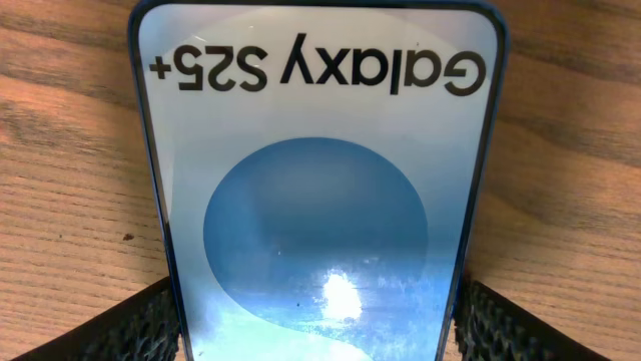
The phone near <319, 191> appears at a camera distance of 74 mm.
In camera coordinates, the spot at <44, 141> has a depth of 81 mm.
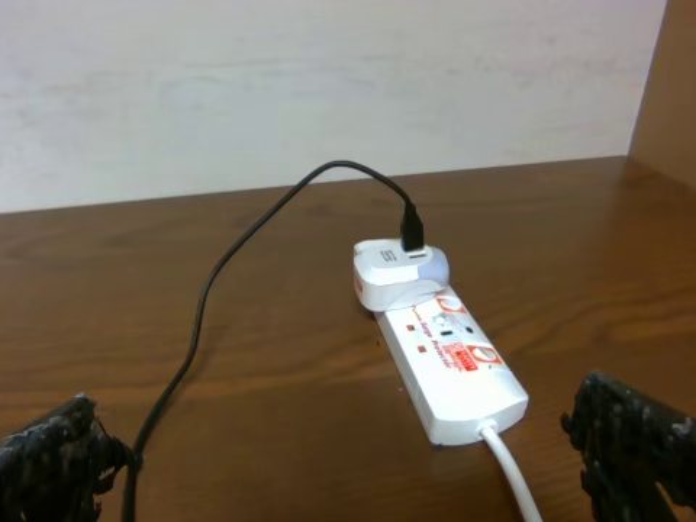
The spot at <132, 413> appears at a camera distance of 297 mm.
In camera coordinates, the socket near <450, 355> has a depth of 310 mm.
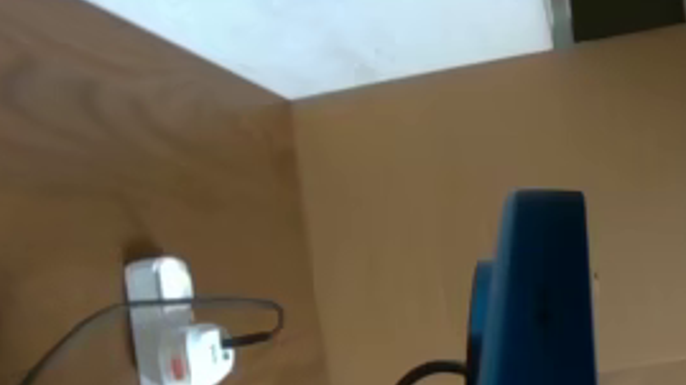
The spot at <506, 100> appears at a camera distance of 1028 mm.
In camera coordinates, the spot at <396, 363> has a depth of 1052 mm.
